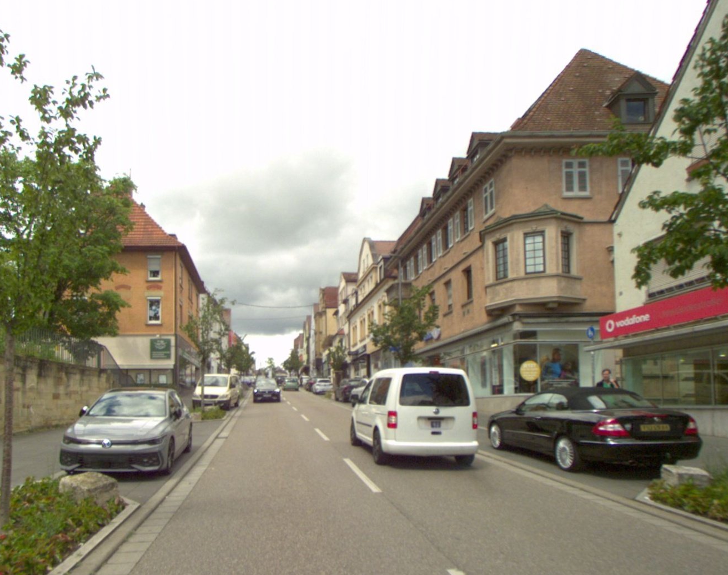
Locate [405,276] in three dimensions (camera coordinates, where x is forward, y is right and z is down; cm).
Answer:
(3549, 238, -55)

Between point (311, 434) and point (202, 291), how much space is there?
37.8m

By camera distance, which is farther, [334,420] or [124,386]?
[124,386]

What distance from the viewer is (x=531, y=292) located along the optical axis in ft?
66.7

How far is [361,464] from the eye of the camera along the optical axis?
32.1 ft

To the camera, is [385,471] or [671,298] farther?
[671,298]

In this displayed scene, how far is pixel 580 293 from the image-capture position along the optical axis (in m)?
20.8

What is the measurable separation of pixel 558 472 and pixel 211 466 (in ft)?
21.4

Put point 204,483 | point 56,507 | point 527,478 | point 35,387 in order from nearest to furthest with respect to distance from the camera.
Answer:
point 56,507 < point 204,483 < point 527,478 < point 35,387

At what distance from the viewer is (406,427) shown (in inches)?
313

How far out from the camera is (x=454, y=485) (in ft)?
26.3

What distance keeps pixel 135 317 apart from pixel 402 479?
31691mm

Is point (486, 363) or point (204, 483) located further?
point (486, 363)

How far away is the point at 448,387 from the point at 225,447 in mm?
5909

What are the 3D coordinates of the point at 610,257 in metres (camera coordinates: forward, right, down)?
(21.36, 8.86, -0.88)

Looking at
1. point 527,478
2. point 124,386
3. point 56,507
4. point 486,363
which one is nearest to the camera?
point 56,507

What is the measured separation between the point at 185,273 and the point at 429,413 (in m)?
34.4

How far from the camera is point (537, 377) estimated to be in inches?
781

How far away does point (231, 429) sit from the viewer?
1623 cm

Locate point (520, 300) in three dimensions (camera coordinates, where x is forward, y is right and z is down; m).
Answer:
(20.30, 5.54, 0.64)

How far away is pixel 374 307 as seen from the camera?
44.3 metres

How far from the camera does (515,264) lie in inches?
816

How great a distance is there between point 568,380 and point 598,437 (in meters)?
13.0
